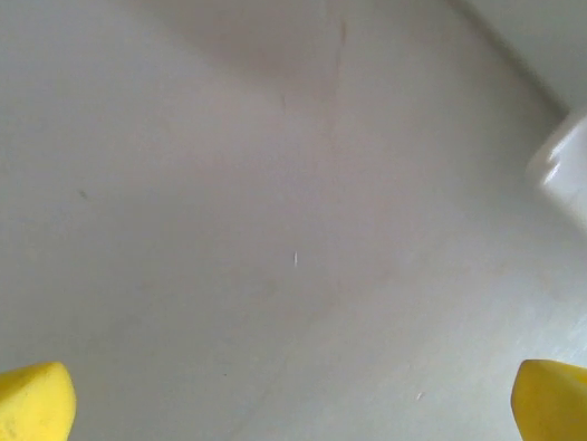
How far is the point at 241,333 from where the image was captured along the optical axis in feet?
0.43

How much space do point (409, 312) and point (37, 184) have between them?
0.12 metres

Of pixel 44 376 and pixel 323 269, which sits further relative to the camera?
pixel 323 269

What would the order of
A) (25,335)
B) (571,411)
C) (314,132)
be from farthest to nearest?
1. (314,132)
2. (25,335)
3. (571,411)

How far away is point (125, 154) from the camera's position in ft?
0.40

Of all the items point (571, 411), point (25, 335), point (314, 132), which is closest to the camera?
point (571, 411)

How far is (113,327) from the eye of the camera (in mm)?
120

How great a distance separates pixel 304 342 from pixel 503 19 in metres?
0.13

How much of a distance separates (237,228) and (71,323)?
0.05m

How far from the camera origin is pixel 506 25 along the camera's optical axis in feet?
0.49

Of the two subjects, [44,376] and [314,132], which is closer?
[44,376]

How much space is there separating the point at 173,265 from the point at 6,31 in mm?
75

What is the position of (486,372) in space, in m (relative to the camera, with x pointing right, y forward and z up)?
(0.067, 0.154, -0.053)

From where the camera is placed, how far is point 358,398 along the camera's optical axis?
14.0cm

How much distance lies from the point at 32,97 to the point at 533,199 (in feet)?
0.54

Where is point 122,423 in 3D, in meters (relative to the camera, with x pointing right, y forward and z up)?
(-0.048, 0.121, -0.057)

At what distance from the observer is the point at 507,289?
15.6 cm

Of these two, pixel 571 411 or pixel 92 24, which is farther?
pixel 92 24

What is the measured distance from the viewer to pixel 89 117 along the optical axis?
11.8 cm

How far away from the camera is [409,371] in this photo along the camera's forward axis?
14.5cm

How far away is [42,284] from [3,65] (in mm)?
58

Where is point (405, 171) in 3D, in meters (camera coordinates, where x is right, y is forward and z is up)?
(0.037, 0.144, 0.016)

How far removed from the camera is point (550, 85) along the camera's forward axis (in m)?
0.16
